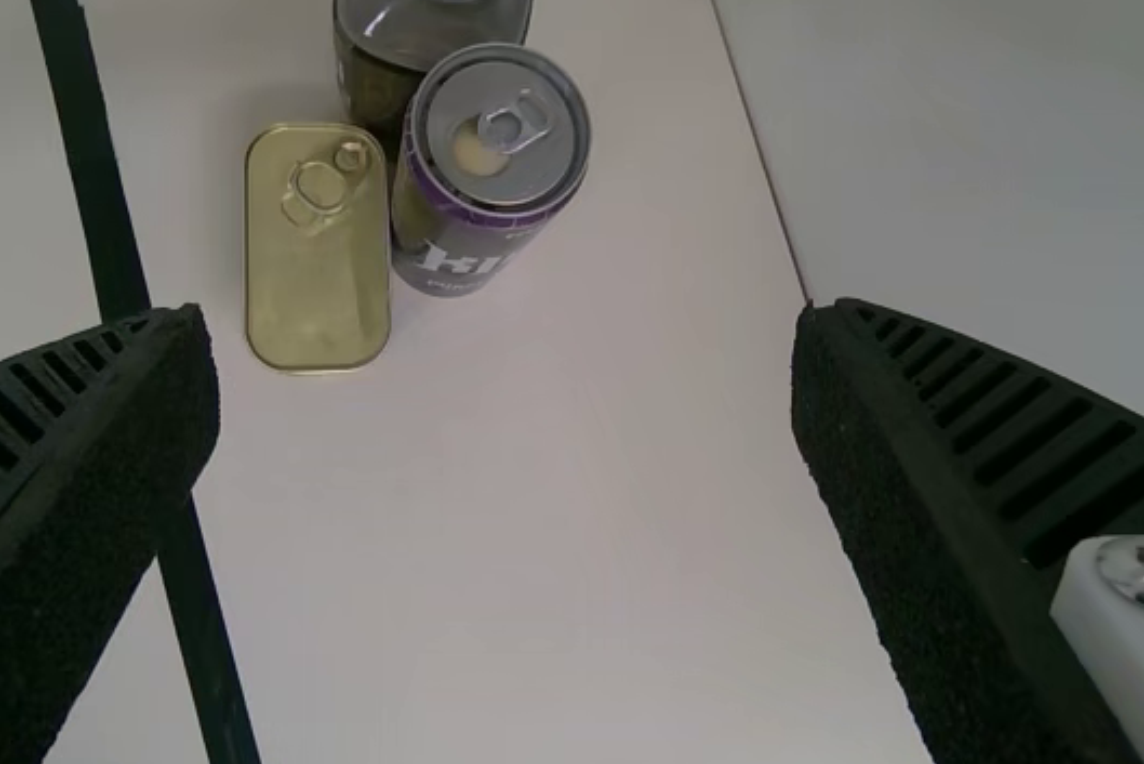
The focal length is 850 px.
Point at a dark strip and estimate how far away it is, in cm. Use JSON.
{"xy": [115, 260], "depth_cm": 36.0}
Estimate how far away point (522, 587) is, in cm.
37.7
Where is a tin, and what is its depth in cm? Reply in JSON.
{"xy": [316, 278], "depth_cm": 33.6}
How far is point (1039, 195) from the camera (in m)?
0.297
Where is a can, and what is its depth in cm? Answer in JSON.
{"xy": [494, 133], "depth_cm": 25.5}
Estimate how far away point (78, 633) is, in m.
0.080
